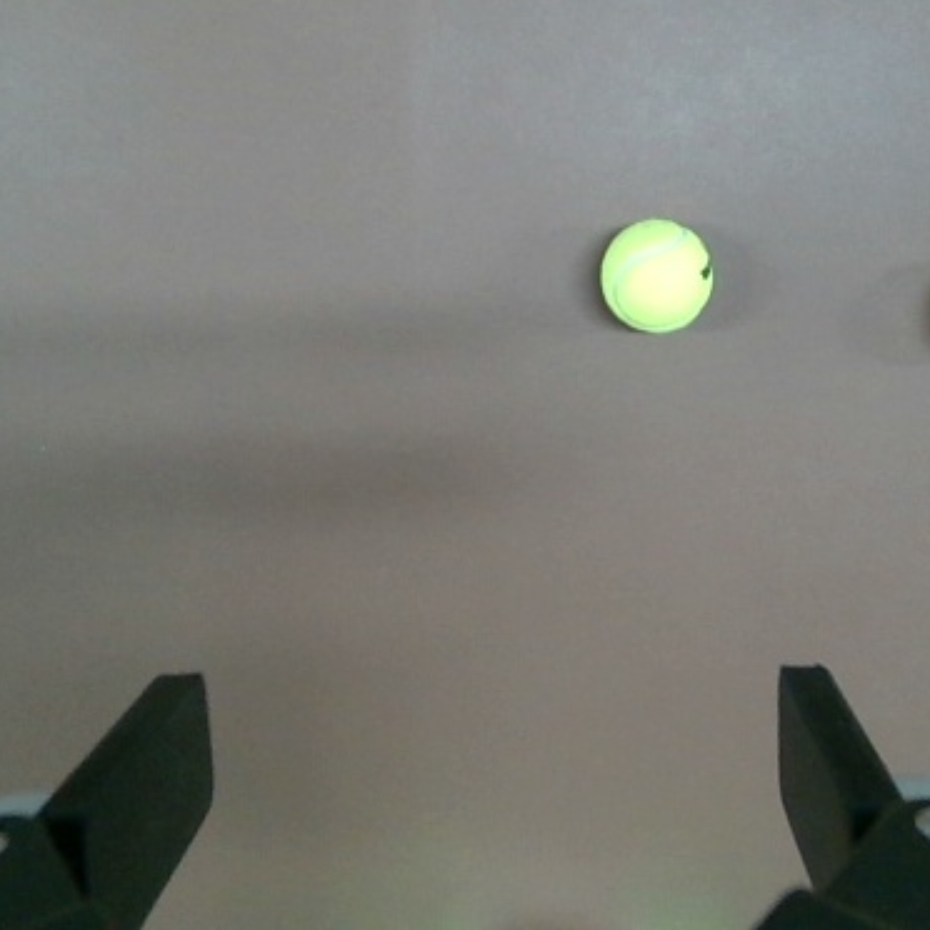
(1) Tell me how far the end effector's fingertips are from the yellow-green tennis ball at (656, 261). I need it in centimetres. Just the number.
Solution: 41.0
